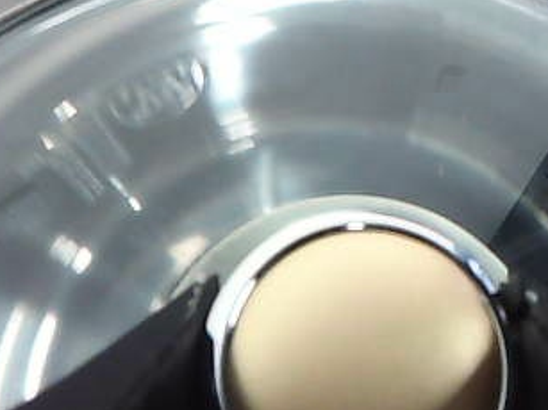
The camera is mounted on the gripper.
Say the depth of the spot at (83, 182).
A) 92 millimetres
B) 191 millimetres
B

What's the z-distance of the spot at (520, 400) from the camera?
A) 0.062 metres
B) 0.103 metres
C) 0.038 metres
B

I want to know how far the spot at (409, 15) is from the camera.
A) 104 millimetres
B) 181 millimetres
B

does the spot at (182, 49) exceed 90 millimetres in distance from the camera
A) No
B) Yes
B

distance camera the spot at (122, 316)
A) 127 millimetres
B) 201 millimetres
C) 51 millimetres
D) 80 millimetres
B

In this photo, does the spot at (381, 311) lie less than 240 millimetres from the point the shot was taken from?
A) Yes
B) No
A

